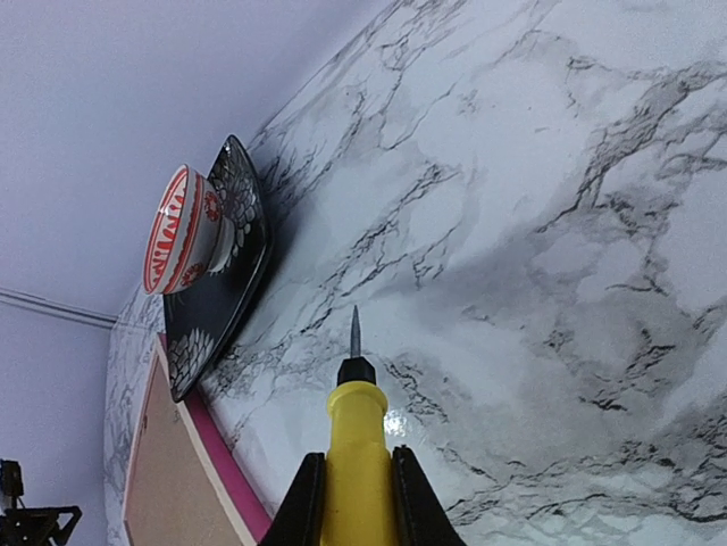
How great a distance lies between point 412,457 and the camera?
0.086 m

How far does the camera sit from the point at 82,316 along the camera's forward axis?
0.824 meters

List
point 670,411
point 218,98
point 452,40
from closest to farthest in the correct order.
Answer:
point 670,411 < point 452,40 < point 218,98

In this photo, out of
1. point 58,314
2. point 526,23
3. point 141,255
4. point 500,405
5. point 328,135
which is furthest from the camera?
point 58,314

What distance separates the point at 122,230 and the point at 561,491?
63.7 cm

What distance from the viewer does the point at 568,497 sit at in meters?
0.102

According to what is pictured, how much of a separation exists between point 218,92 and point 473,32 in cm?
26.7

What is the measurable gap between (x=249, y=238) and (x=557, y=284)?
0.767 ft

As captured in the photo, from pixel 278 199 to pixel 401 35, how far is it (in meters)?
0.155

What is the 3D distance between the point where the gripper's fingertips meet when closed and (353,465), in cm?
1.4

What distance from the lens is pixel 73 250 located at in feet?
1.907

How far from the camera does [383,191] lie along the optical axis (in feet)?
0.693

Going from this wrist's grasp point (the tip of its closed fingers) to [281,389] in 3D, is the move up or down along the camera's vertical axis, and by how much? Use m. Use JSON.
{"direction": "down", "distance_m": 0.023}

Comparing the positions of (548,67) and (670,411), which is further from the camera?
(548,67)

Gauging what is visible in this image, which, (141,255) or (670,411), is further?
(141,255)

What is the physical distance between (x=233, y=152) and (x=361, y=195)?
18.1cm

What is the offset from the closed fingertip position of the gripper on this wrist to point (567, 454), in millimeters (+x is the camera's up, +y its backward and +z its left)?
(-10, -14, -70)

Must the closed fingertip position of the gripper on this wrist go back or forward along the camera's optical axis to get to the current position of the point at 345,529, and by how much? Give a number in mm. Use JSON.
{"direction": "back", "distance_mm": 28}

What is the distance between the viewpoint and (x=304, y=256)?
0.828 feet

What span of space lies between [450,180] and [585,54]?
8.9 cm

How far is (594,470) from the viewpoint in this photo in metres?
0.099

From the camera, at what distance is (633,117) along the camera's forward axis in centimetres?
11.4

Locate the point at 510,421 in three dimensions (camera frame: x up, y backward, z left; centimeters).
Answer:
(-5.5, -12.7, -5.7)

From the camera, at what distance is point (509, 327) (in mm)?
138

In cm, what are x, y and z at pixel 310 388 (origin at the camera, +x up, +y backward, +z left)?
(-6.7, -21.5, 2.4)

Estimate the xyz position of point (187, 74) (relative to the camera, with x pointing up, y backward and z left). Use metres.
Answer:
(0.191, -0.328, 0.162)

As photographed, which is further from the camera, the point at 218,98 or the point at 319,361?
the point at 218,98
